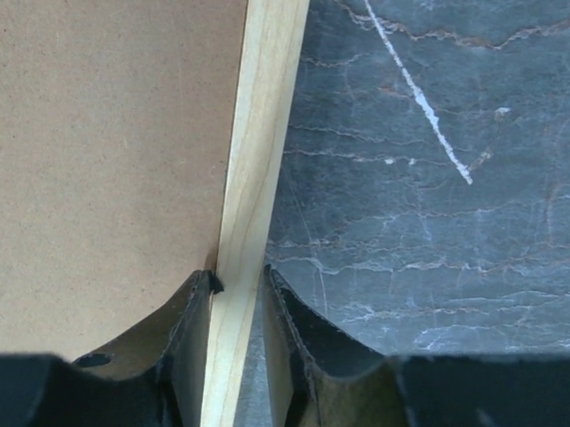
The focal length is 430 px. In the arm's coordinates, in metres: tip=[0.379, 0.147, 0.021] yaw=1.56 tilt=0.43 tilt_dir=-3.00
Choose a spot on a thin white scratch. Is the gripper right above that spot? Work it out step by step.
Thin white scratch: at (380, 31)
Spot straight below the gripper: (236, 269)
Offset right in the image ≈ 0.041 m
Offset up in the image ≈ 0.078 m
Image right, in the arm's axes = (cos(yaw), sin(yaw)) = (cos(1.56), sin(1.56)) = (0.011, 1.000)
Image up, in the arm's axes = (-sin(yaw), cos(yaw)) = (-1.000, 0.011)
Move = offset right × image right + offset up × image up = 0.041 × (0.011, 1.000) + 0.078 × (-1.000, 0.011) = (-0.078, 0.042) m
Target = tip + move = (0.379, 0.147) + (-0.078, 0.042) = (0.301, 0.189) m
Length of the move = √((-0.078)² + 0.042²) = 0.089 m
Lined up (within 0.02 m)? 0.089 ≥ 0.02, so no
